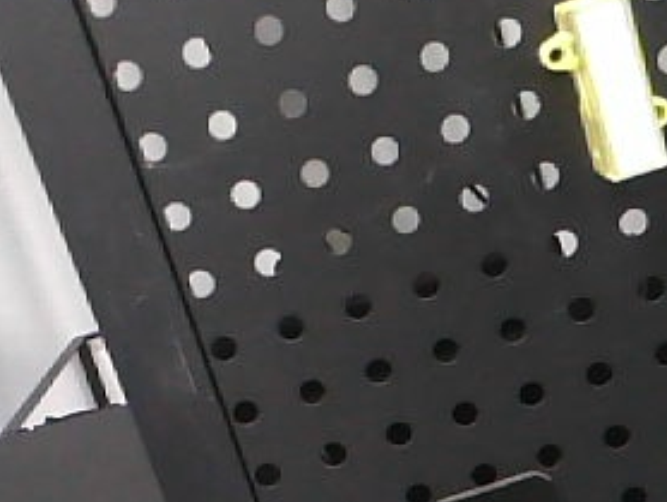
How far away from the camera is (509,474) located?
27.4 centimetres

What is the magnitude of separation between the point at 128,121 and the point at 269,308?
5.1 cm

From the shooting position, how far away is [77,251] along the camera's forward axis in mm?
259

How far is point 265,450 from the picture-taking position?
0.881 ft

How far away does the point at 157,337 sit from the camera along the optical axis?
262 millimetres

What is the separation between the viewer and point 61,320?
994 millimetres

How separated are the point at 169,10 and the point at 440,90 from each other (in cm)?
5.9

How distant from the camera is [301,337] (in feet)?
0.861

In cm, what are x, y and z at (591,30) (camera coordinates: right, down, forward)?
(5.1, -4.4, 23.7)

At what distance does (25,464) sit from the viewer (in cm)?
34.3

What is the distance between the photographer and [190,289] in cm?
25.9

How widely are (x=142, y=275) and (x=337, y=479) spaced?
6.5 centimetres

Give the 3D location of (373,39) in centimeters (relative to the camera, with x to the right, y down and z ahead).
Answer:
(0.8, -4.4, 24.8)

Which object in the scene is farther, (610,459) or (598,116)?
(610,459)

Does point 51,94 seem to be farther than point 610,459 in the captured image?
No

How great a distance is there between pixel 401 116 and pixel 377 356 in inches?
2.13

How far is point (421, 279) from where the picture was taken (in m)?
0.266

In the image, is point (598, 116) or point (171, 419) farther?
point (171, 419)

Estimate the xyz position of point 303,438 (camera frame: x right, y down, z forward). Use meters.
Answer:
(-0.007, 0.043, 0.269)
